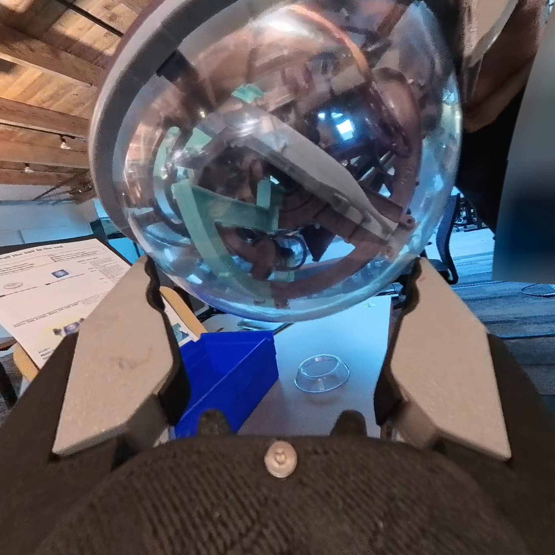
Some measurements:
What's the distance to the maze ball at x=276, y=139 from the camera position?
8.5 cm
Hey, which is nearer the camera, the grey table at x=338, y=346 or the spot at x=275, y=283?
The spot at x=275, y=283
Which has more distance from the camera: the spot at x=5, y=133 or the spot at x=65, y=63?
The spot at x=5, y=133
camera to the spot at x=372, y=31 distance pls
8.2 cm
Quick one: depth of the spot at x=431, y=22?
8.6 cm
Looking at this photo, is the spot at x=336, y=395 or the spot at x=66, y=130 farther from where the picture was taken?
The spot at x=66, y=130
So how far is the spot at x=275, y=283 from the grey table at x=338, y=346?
56.5 cm
